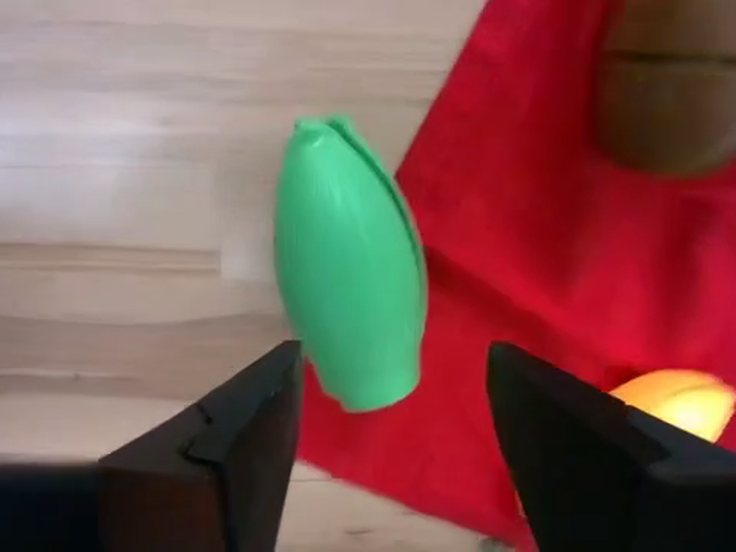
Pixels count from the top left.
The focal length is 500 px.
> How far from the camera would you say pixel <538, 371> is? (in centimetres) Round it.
9 centimetres
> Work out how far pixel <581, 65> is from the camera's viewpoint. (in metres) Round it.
0.16 metres
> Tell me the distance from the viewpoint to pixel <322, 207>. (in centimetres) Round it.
14 centimetres
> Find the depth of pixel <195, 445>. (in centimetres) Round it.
6 centimetres
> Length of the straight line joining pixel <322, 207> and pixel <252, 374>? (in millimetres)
67 millimetres
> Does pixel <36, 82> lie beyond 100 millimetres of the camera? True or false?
true
